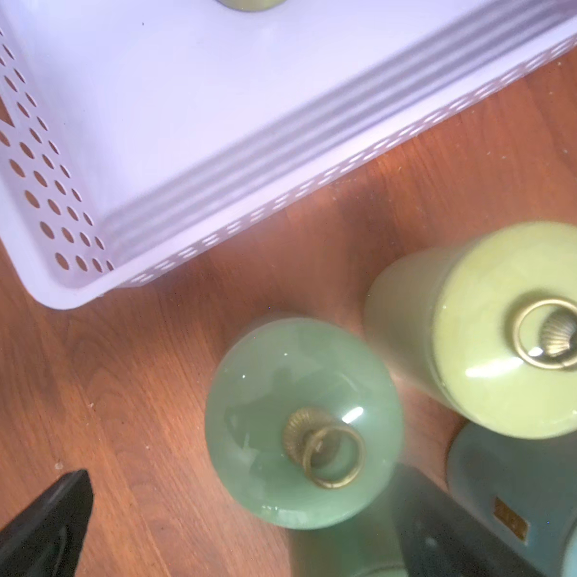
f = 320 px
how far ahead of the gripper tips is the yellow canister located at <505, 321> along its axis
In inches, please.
1.5
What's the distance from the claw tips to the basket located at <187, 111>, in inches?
8.0
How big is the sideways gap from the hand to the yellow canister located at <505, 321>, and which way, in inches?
3.7 to the right
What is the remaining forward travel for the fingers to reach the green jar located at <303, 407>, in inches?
1.1
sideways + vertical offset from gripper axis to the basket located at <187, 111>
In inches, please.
1.4 to the left; 3.7 up
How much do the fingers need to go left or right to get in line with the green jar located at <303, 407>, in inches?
0.9 to the right
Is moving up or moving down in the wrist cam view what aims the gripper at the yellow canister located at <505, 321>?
up
